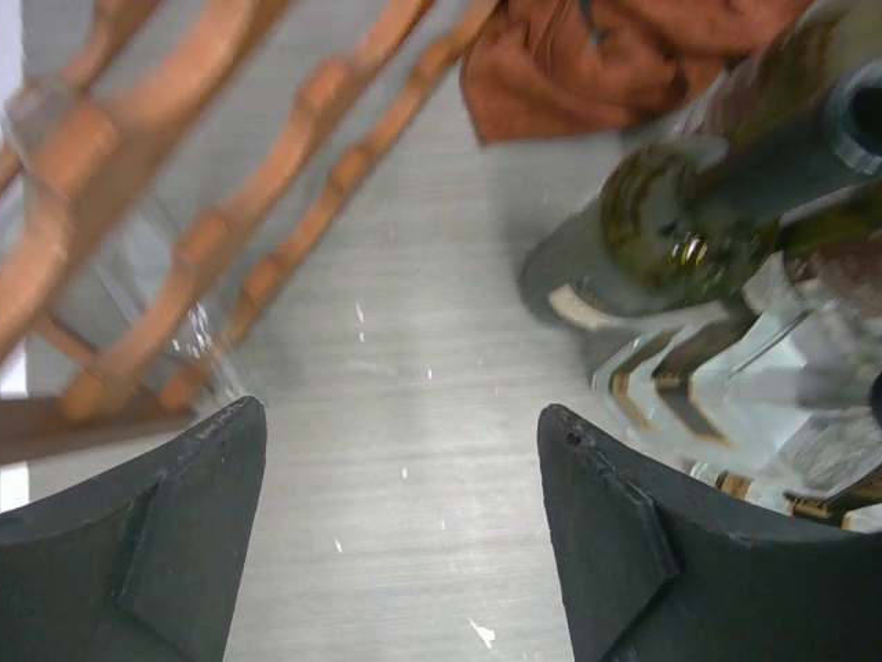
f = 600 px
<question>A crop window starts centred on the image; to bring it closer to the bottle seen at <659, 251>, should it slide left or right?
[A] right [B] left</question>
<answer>A</answer>
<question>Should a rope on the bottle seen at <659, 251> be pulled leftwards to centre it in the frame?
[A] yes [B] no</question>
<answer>A</answer>
